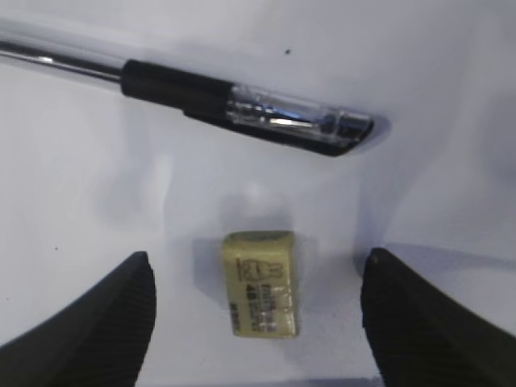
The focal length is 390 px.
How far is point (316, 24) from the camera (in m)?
0.103
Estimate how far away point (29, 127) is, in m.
0.128
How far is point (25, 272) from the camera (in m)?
0.150
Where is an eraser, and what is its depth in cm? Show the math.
Position in the image: (262, 281)
Endpoints: (257, 231), (262, 337)
Size in the image = sqrt((262 - 257)**2 + (337 - 231)**2) = 106 px
Physical size ~ 3.3 cm
Distance = focal length * physical size / size in the image = 390 * 3.3 / 106 = 12.1 cm
